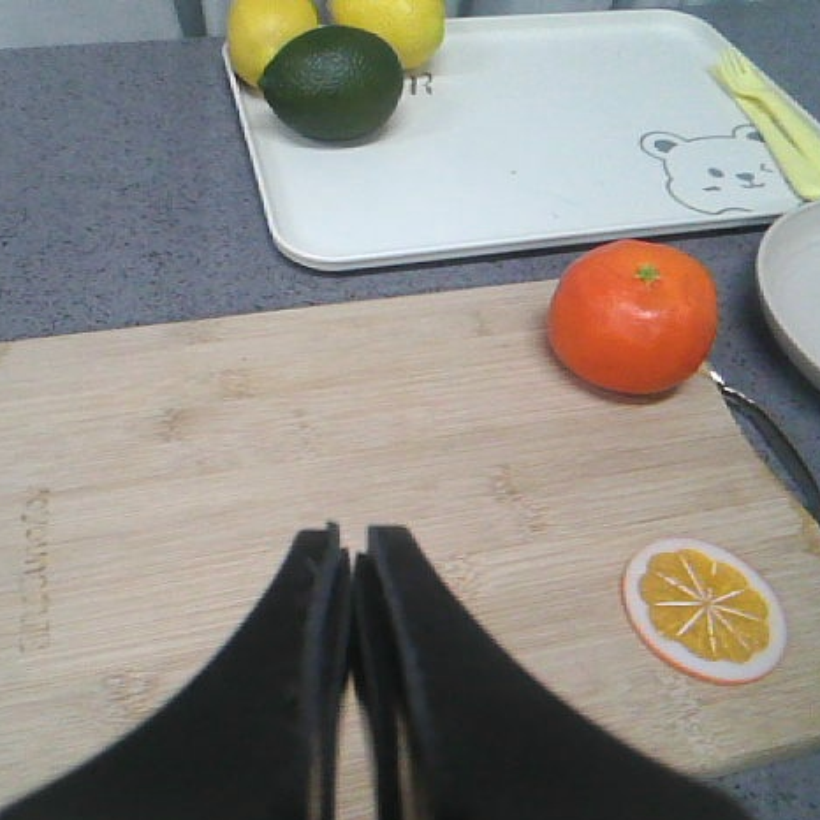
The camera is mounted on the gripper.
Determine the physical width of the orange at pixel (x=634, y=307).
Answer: ~6.8 cm
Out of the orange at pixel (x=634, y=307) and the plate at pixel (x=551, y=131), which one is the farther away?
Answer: the plate
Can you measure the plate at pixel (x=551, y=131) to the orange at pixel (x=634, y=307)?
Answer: ~24.5 cm
